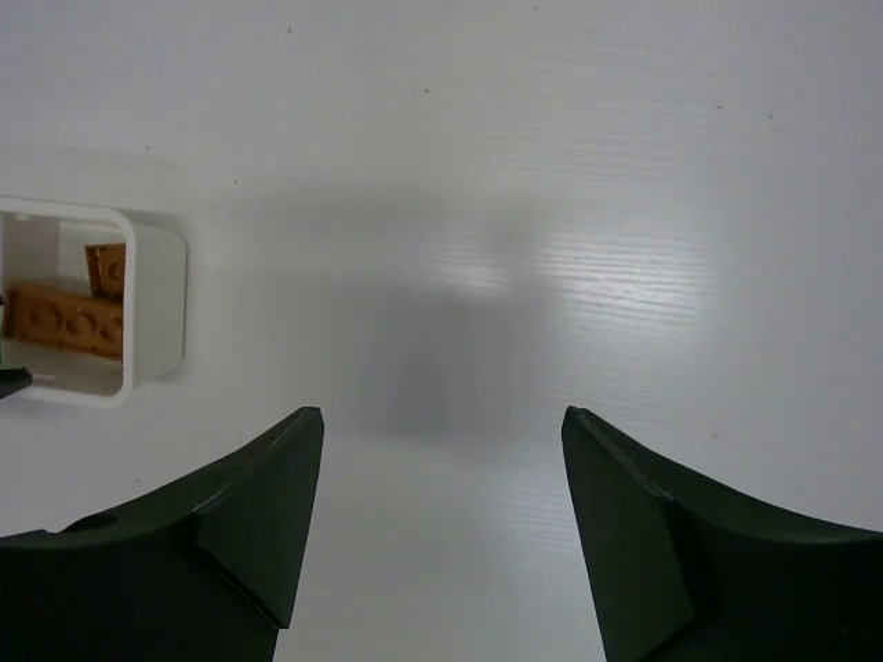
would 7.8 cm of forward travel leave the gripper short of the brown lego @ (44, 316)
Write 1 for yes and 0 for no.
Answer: 1
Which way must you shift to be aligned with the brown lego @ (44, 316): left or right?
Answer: It's left for the brown lego @ (44, 316).
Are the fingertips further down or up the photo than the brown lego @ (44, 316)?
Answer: The fingertips are further down in the photo.
